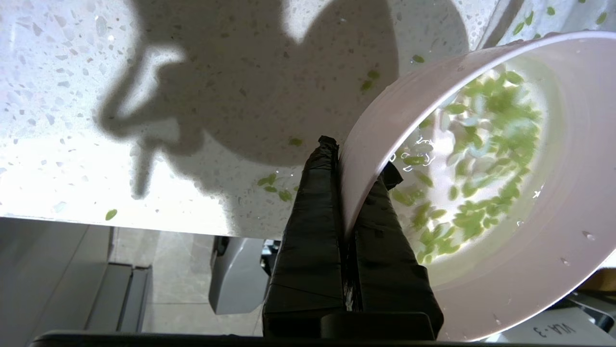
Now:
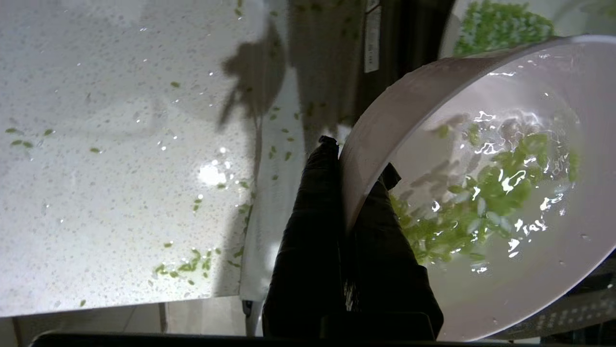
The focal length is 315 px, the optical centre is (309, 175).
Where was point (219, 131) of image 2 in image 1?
out of view
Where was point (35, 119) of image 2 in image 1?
out of view
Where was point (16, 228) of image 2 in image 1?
out of view
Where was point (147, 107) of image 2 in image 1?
out of view
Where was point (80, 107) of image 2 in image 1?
out of view
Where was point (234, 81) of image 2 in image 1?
out of view
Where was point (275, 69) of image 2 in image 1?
out of view
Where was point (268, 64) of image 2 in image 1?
out of view
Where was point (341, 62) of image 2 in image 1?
out of view
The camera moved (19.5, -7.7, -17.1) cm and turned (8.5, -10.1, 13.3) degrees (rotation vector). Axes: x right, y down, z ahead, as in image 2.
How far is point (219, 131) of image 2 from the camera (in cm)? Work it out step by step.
In image 1: out of view, so can't triangulate
Depth ~ 36.5 cm
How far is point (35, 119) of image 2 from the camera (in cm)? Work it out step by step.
In image 1: out of view, so can't triangulate
Depth ~ 31.6 cm
